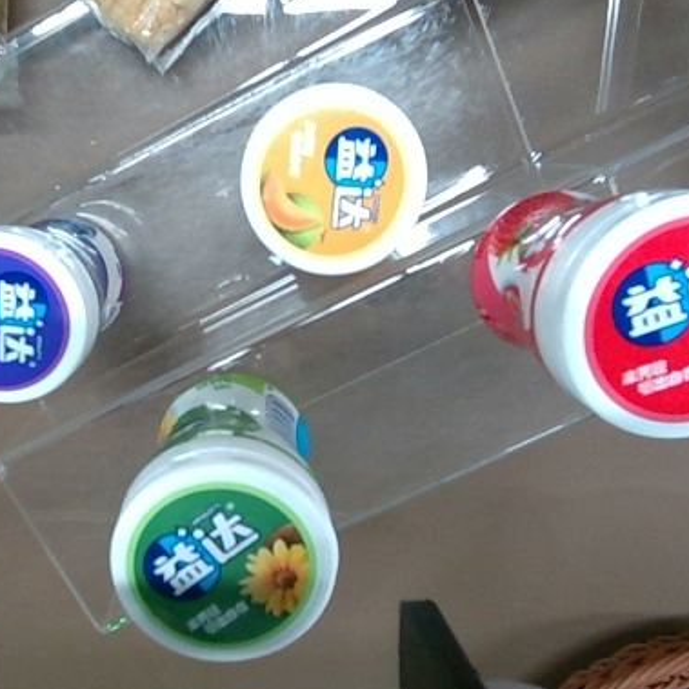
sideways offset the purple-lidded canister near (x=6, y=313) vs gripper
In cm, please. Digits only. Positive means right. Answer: -6.4
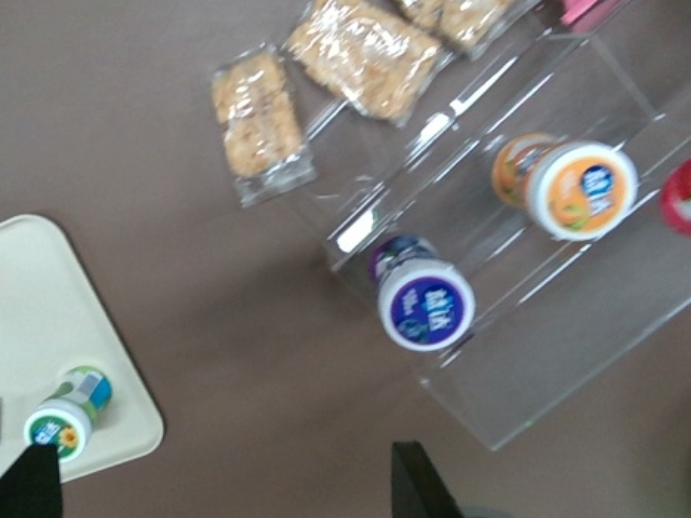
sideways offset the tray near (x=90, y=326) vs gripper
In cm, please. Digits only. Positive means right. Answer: -16.1
